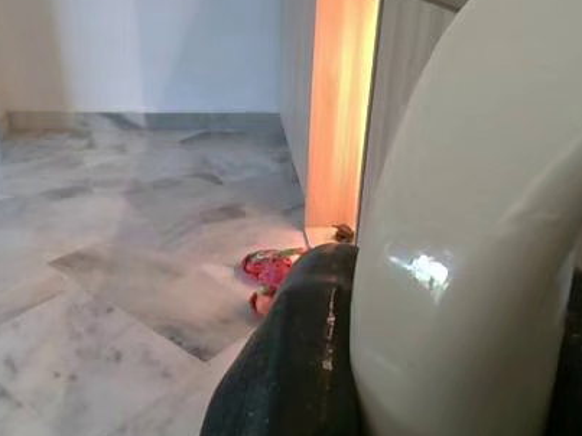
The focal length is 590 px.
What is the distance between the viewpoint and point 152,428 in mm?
1062

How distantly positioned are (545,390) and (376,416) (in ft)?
0.06

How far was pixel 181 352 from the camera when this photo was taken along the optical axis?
125.2 centimetres

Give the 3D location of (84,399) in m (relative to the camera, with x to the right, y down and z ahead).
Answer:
(-0.393, 0.347, 1.129)

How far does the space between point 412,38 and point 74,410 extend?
0.88 m

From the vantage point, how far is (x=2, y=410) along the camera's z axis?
3.613ft

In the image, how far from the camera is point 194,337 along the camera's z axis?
1297 mm

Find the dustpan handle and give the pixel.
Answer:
[511,210]

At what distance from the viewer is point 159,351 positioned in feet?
4.12

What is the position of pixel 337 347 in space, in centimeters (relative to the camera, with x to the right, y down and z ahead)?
(0.5, 1.4, 6.1)

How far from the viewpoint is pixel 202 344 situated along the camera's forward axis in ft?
4.19

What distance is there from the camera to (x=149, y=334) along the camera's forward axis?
1.31 meters

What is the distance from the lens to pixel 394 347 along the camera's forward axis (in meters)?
0.06

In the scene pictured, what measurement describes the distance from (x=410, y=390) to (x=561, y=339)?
0.056 ft
